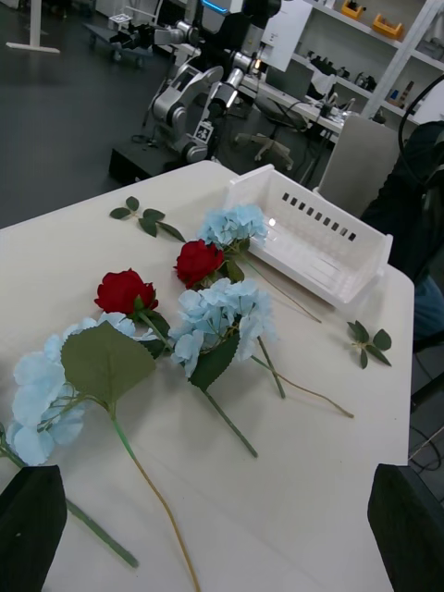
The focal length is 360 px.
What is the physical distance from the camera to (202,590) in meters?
0.335

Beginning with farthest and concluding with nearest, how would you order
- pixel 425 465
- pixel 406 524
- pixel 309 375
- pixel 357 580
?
1. pixel 425 465
2. pixel 309 375
3. pixel 357 580
4. pixel 406 524

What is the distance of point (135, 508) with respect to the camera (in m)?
0.364

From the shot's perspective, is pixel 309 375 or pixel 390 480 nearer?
pixel 390 480

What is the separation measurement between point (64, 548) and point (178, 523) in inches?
4.27

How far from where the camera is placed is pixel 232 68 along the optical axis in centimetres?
199.5

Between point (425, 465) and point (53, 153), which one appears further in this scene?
point (53, 153)

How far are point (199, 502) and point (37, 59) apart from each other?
4.515 meters

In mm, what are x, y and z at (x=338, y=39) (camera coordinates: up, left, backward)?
(3222, -1476, -4488)

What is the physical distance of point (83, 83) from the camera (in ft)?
11.741

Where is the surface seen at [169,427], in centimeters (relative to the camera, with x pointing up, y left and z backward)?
(-16.1, 6.1, -44.1)

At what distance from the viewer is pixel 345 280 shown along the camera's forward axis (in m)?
0.867

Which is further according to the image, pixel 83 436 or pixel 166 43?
pixel 166 43

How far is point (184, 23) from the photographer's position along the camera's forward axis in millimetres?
2069

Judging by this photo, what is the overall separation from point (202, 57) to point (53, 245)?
75.32 inches

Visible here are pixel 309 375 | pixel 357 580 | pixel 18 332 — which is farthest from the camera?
pixel 309 375

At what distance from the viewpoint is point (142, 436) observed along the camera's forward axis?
1.383 feet

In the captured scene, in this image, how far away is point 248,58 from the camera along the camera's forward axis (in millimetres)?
1945

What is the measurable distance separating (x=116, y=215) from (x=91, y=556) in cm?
57.8

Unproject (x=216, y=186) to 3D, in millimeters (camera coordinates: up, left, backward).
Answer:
(310, 9, -1022)

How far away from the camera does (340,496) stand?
1.502 ft

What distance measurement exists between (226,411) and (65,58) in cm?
470.4

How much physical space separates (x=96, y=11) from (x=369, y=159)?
212.27 inches
